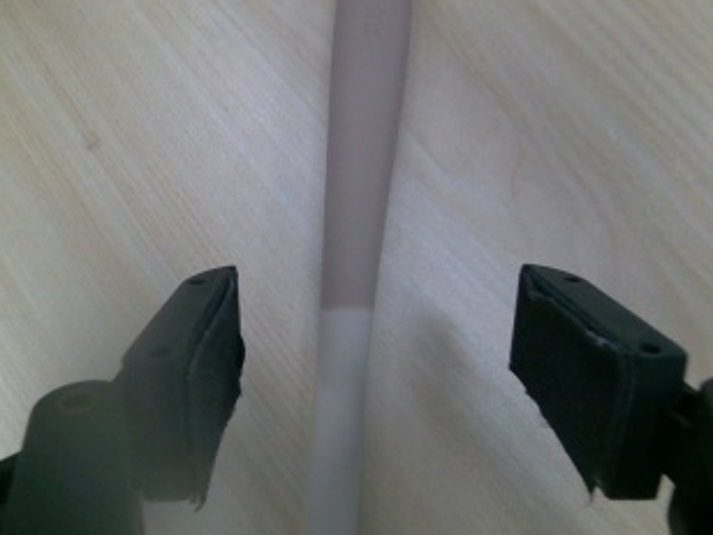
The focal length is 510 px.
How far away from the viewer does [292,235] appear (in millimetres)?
147

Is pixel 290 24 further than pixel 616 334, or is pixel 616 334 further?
pixel 290 24

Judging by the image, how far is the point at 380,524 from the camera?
133mm

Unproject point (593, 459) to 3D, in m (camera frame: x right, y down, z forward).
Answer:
(0.036, 0.029, 0.077)

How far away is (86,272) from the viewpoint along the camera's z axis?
14.5 cm

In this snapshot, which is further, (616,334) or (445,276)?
(445,276)

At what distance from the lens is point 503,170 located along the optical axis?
151 mm

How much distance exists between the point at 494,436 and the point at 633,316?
0.230 feet

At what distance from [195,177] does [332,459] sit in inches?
3.58

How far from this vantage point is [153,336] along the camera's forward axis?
7.3 cm

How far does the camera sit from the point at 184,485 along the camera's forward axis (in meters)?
0.07

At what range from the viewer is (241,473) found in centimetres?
13.5

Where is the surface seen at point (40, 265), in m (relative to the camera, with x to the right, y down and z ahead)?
(-0.094, -0.001, 0.145)

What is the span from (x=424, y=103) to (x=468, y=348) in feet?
0.24

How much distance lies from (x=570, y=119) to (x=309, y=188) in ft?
0.27

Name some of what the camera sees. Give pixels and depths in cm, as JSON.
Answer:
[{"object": "pale blade", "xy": [359, 225], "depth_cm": 14.7}]

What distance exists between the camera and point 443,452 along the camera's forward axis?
0.14m
